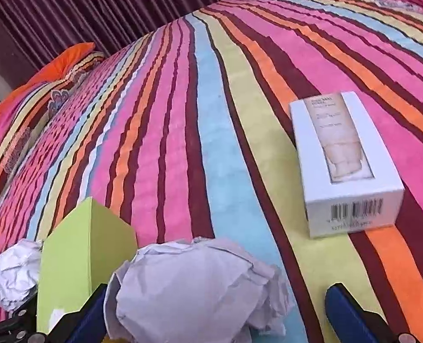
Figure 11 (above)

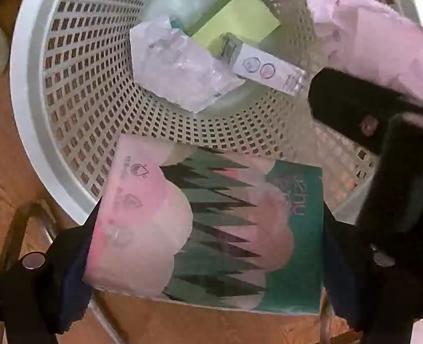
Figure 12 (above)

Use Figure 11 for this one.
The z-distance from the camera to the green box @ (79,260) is 11.8 cm.
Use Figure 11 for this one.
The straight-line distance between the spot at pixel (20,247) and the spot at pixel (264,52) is 33.8 cm.
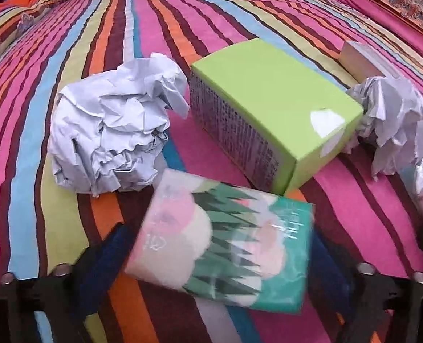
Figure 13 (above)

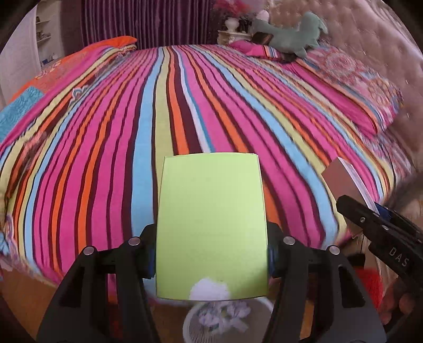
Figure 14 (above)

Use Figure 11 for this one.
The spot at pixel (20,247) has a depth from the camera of 14.5 cm.
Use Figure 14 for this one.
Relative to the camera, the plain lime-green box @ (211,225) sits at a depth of 7.3 cm.
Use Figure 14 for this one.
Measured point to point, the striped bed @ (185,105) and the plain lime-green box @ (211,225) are 33.9 cm apart.
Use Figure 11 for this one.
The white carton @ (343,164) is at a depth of 10.8 cm.
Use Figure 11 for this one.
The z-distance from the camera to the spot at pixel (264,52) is 31.1 cm.
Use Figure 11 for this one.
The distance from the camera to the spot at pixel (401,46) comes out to 21.6 cm.
